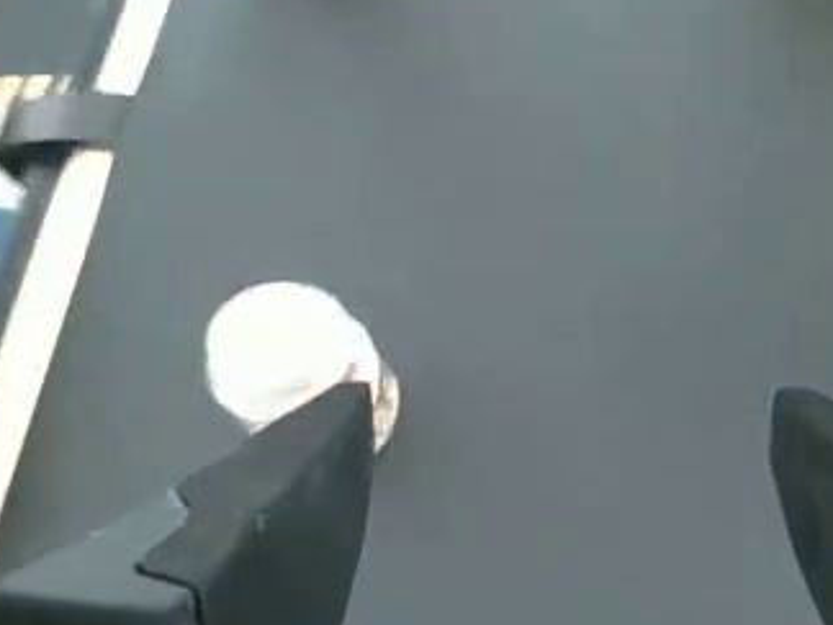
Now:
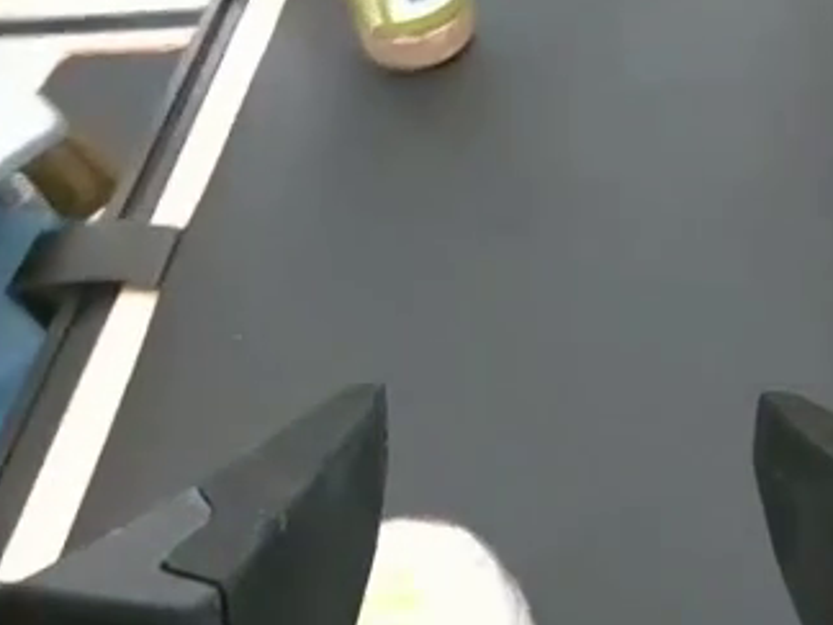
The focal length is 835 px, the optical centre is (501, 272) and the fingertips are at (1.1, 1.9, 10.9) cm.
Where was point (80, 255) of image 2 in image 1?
[42, 120]
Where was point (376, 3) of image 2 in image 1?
out of view
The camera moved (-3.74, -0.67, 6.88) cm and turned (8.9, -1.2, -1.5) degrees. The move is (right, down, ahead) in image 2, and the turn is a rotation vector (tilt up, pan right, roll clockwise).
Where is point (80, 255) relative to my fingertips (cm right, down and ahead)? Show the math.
In image 1: (42, 120)
Lens distortion: small, but the parallax is too slight for a reliable depth
Depth by eye ~ 27.3 cm
Right of the camera = (x - centre x) * depth / focal length = (80 - 501) * 27.3 / 835 = -13.8 cm
Down from the camera = (y - centre y) * depth / focal length = (255 - 272) * 27.3 / 835 = -0.6 cm
Offset = (right, down, depth) - fingertips = (-13.8, -0.6, 27.3) - (1.1, 1.9, 10.9) = (-14.9, -2.5, 16.4) cm
If I closed now, would that point be between the fingertips? no
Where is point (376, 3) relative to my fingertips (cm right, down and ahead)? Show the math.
In image 1: out of view, so can't triangulate
Depth by eye ~ 29.3 cm
Right of the camera = (x - centre x) * depth / focal length = (376 - 501) * 29.3 / 835 = -4.4 cm
Down from the camera = (y - centre y) * depth / focal length = (3 - 272) * 29.3 / 835 = -9.4 cm
Offset = (right, down, depth) - fingertips = (-4.4, -9.4, 29.3) - (1.1, 1.9, 10.9) = (-5.5, -11.3, 18.4) cm
If I closed now, would that point be between the fingertips? no
